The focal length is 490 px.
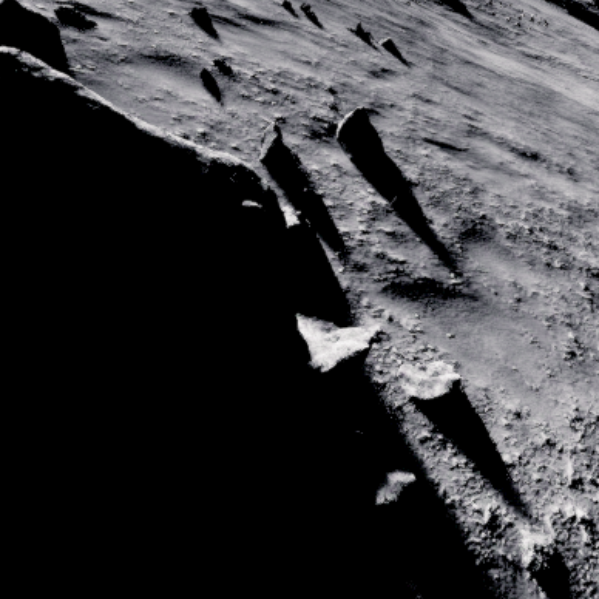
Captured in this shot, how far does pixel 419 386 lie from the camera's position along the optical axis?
3.34m

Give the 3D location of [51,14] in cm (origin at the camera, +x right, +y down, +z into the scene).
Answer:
(-268, -310, 518)

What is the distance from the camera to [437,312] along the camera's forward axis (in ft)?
13.7

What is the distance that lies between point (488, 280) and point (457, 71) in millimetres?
9358

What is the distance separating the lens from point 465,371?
376 centimetres

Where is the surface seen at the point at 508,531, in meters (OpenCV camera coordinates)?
(1.18, 1.29, 2.87)

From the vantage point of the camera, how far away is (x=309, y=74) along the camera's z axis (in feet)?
23.8

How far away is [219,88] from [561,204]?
5.58 metres

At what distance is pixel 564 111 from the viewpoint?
553 inches

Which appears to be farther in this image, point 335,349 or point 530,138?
point 530,138

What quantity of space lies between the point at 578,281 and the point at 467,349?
2.75 m

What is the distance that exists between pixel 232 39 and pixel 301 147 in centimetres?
287

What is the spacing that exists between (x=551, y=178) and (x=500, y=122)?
84.6 inches

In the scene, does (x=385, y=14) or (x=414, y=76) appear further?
(x=385, y=14)

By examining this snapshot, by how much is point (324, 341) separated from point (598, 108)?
19.9 metres

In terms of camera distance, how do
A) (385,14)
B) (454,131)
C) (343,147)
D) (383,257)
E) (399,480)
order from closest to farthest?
(399,480), (383,257), (343,147), (454,131), (385,14)

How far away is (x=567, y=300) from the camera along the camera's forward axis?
209 inches

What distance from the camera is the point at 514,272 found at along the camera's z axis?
529 cm

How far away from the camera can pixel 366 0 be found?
14531 mm

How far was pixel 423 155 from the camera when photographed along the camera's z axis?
6.76 meters

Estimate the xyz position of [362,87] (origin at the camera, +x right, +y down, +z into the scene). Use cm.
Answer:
(105, -352, 788)

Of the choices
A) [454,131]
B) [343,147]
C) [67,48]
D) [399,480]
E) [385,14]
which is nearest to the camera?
[399,480]

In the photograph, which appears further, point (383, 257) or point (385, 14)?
point (385, 14)
